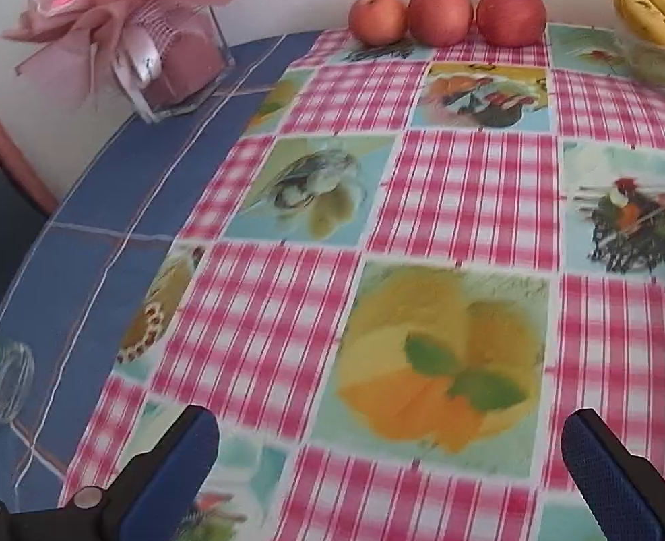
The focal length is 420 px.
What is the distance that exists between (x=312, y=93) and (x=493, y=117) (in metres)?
0.184

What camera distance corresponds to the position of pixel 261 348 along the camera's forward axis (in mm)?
245

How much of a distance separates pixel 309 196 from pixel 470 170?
0.394ft

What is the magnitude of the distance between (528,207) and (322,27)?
430mm

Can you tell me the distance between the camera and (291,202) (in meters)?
0.312

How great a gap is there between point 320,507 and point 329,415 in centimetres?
4.9

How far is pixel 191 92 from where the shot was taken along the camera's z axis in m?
0.466

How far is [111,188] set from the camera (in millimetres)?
431

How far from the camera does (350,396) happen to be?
21.1 centimetres

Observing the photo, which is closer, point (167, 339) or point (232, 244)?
point (167, 339)

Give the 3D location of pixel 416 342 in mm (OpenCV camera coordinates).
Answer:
(45, 39, 216)

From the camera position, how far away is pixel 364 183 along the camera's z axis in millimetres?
299

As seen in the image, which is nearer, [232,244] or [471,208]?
[471,208]

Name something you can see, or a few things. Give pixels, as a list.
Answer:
- clear box (191, 62)

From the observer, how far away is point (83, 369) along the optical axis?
0.932ft

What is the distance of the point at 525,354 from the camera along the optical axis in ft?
0.634

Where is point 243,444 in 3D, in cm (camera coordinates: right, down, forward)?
(-5.1, 9.5, 21.2)

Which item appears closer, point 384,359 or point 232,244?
point 384,359
